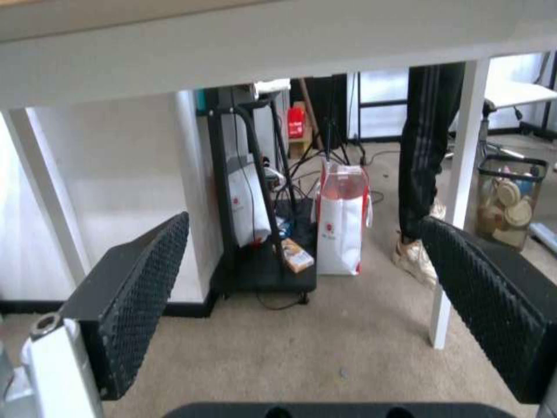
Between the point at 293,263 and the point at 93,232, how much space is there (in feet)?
2.455

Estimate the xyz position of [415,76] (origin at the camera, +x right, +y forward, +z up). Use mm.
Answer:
(491, 985, 361)

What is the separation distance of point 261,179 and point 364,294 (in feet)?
1.689

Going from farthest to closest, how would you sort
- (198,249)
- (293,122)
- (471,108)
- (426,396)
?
(293,122)
(198,249)
(426,396)
(471,108)

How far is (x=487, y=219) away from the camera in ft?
4.098

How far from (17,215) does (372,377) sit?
1314 mm

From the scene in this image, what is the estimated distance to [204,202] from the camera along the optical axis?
3.494ft

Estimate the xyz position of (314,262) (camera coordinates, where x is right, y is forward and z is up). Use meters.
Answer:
(0.148, 1.128, -0.151)

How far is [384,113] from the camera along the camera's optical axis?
2.641m

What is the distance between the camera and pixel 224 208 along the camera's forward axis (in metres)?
1.056

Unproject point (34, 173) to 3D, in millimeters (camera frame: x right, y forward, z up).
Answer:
(-739, 844, 89)

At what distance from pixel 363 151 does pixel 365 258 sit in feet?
4.733

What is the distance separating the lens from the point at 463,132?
0.612 m

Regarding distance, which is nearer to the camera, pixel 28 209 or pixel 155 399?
pixel 155 399

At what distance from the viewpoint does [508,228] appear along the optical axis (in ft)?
3.959

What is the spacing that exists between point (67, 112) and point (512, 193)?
1691 mm

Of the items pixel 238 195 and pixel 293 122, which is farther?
pixel 293 122

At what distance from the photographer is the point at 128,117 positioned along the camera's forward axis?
868mm

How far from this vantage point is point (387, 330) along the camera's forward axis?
0.932m

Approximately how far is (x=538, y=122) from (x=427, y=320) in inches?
94.64

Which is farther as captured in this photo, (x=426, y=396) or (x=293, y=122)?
(x=293, y=122)

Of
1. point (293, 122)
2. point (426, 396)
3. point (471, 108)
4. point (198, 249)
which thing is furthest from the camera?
point (293, 122)

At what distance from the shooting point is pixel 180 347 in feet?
3.163
